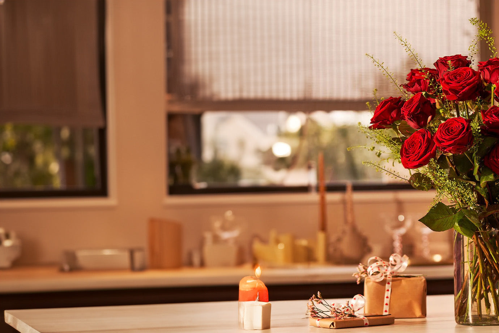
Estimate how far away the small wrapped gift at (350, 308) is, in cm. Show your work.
Endpoints: (305, 312), (394, 318)
Physical size ≈ 18.6 cm
Size in the image = √((394 - 305)² + (318 - 312)²) = 89 px
Focal length ≈ 1690 px
Distance = focal length · physical size / size in the image = 1690 · 18.6 / 89 = 353.2 cm
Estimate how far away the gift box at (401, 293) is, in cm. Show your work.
Endpoints: (364, 295), (426, 295)
Physical size ≈ 13.3 cm
Size in the image = 426 - 364 = 62 px
Distance = focal length · physical size / size in the image = 1690 · 13.3 / 62 = 362.5 cm
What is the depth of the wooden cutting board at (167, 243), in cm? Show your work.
Endpoints: (164, 219), (164, 268)
Physical size ≈ 17.1 cm
Size in the image = 268 - 219 = 49 px
Distance = focal length · physical size / size in the image = 1690 · 17.1 / 49 = 589.8 cm
